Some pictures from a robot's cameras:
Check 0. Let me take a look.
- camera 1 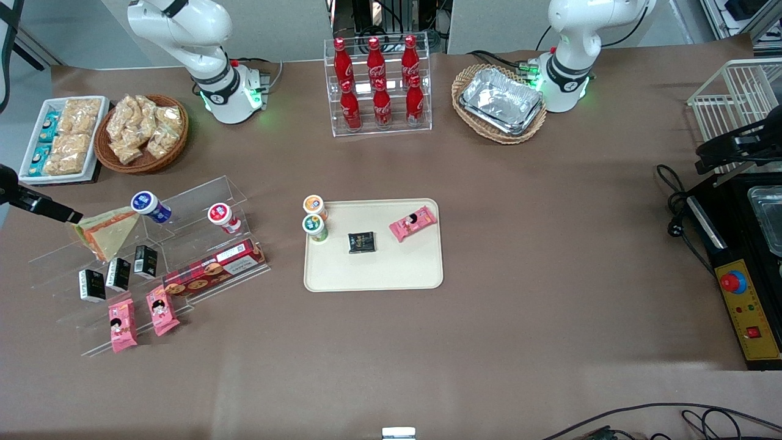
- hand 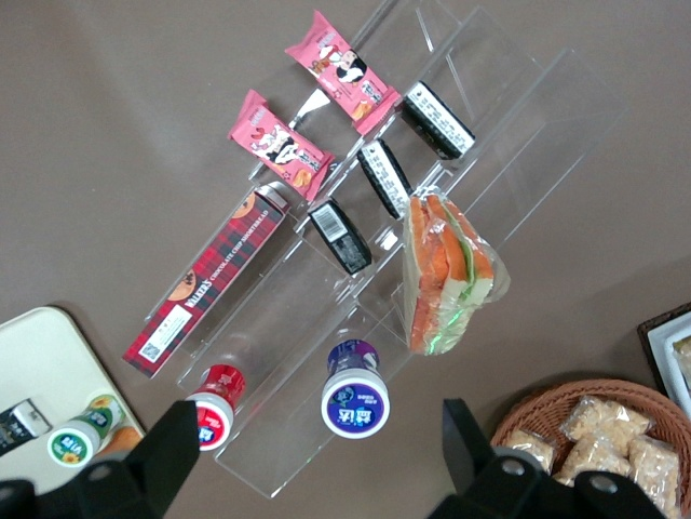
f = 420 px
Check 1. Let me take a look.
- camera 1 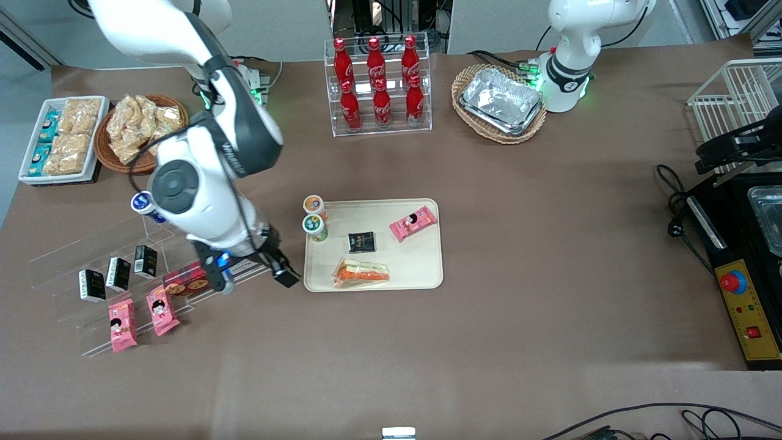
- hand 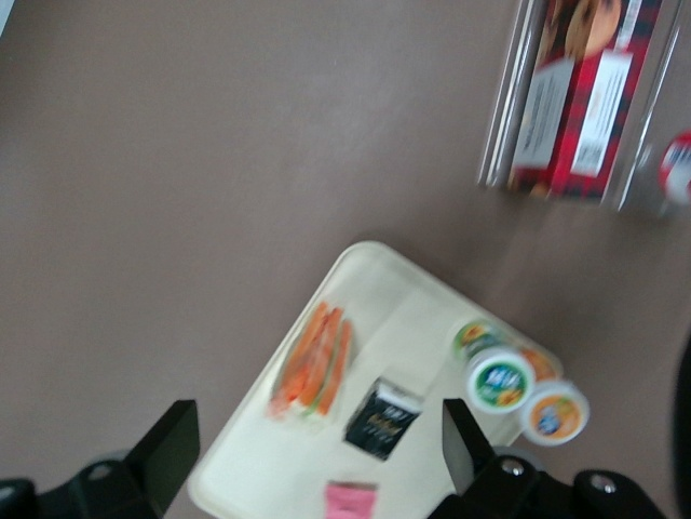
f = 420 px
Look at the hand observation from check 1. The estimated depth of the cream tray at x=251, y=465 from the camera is 477 millimeters.
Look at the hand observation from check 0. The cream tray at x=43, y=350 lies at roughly 564 millimeters from the camera.
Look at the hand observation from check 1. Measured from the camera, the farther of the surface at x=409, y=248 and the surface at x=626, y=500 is the surface at x=409, y=248.
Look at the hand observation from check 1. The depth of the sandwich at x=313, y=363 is 364 millimeters.
